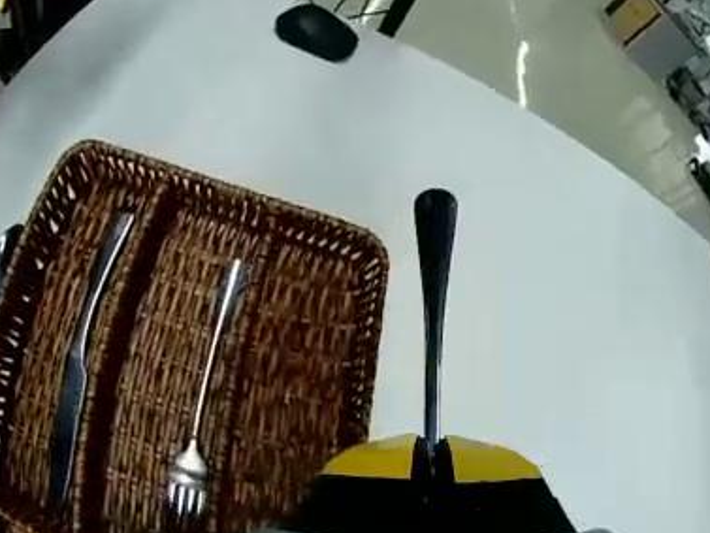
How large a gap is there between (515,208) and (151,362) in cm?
38.0

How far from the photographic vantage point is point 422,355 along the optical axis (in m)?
0.309

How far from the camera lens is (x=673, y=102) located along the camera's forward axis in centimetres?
328.0

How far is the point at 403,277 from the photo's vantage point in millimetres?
331

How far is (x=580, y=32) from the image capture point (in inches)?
113.85

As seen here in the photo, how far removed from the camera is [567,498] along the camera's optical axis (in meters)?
0.292

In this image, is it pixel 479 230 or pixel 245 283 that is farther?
pixel 479 230

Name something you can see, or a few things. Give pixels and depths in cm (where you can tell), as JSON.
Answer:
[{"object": "brown woven wicker tray", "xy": [339, 253], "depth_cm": 31.0}, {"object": "white worktop", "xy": [594, 300], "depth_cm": 40.1}, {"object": "black mouse", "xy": [313, 31], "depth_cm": 39.0}, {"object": "slim silver utensil", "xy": [434, 311]}]

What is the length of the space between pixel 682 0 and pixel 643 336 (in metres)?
5.315

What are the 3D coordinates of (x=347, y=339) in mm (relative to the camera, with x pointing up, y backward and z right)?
(-53, -290, -6)

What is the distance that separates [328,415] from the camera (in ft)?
0.863

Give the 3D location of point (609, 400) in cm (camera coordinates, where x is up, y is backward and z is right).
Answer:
(-14.9, -35.2, 27.1)

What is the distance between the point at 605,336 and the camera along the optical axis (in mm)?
385

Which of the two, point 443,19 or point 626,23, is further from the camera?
point 626,23

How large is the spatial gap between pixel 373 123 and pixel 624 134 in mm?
2861

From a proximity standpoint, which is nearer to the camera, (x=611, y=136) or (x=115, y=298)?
(x=115, y=298)

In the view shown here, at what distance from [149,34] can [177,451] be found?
0.403 metres

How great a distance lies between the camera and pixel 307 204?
12.93 inches
